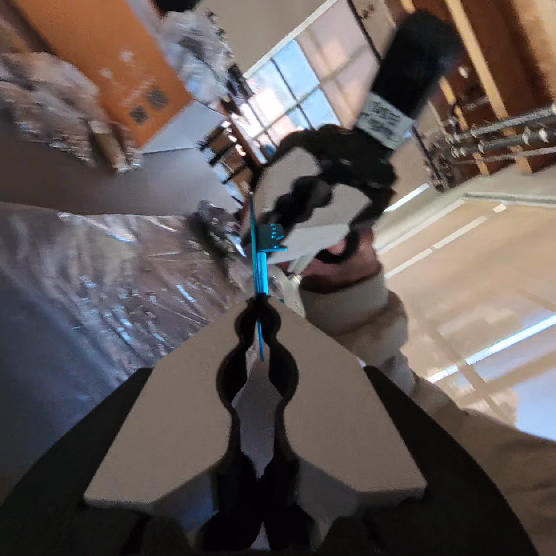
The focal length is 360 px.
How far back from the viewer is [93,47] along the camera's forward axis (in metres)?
0.377

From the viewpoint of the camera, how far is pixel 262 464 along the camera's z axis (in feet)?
0.841

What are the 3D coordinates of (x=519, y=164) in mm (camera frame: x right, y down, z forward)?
(2860, -1273, 4695)

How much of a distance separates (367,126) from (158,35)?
0.442 metres

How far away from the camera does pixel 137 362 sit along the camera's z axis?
0.670ft

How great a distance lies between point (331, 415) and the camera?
0.254 feet

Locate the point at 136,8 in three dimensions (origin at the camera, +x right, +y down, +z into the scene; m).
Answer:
(-0.218, -0.397, 0.609)

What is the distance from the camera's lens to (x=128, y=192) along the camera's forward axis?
341mm

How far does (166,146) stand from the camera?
0.512 meters

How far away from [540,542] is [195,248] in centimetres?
40.8

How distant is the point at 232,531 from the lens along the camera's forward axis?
0.179 metres

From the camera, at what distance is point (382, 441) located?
0.235 feet

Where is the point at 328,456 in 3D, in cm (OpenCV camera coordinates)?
(1.0, 3.6, 6.7)

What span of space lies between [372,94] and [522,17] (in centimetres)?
500.1

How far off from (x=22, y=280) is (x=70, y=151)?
0.167 m

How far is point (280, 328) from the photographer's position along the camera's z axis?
112mm
